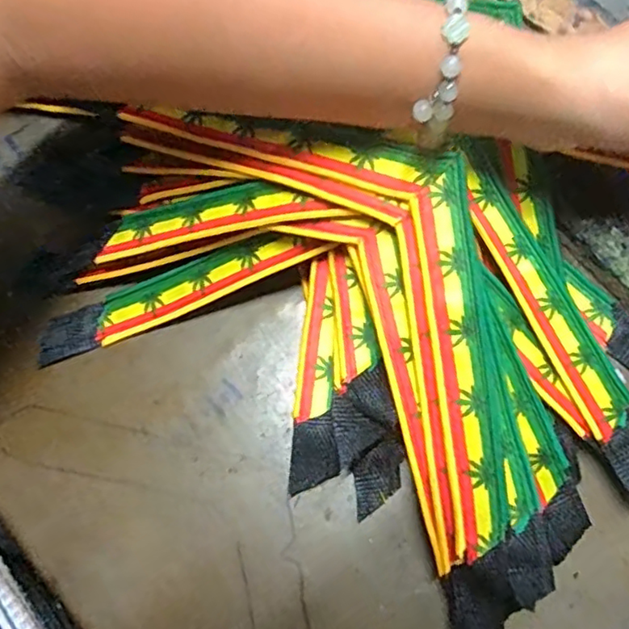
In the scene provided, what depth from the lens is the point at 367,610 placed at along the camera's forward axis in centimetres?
29.9

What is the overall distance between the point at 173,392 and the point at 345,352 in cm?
10.3

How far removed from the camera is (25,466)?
331 millimetres

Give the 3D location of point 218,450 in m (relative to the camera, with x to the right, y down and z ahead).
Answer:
(-0.051, 0.074, 0.322)

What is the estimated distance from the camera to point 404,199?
10.52 inches

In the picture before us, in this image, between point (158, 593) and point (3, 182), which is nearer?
point (158, 593)

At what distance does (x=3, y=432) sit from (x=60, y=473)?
4.0 cm

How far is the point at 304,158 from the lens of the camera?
0.915 feet

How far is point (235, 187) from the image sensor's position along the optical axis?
0.30m

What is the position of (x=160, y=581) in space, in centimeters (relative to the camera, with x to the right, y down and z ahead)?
(-8.0, 14.0, 31.3)

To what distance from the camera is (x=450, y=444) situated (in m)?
0.26

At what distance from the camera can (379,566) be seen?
0.991 ft

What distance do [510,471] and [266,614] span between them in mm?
146

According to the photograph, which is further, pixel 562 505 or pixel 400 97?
pixel 562 505

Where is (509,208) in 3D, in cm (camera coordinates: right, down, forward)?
(10.2, -5.5, 29.4)

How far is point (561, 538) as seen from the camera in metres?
0.29

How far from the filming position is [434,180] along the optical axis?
0.26 meters

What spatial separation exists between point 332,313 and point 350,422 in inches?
2.24

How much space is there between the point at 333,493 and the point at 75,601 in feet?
0.47

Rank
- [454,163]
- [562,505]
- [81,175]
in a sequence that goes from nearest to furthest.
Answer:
[454,163], [562,505], [81,175]

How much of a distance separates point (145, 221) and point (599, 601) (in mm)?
311

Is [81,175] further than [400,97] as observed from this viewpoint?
Yes

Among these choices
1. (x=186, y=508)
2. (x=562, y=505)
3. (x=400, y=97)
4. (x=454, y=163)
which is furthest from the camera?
(x=186, y=508)
